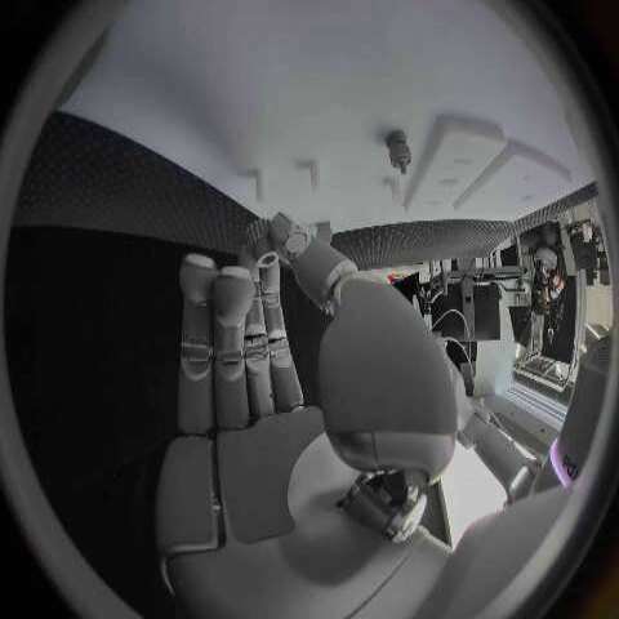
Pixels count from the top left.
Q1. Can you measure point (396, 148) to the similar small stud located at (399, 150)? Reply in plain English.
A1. About 2 mm.

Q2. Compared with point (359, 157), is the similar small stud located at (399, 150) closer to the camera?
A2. yep

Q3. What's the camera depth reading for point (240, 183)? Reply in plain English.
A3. Estimated at 118 mm.

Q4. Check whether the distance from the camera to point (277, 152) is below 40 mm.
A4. nope

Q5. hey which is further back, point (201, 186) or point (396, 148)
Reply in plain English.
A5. I think point (201, 186).

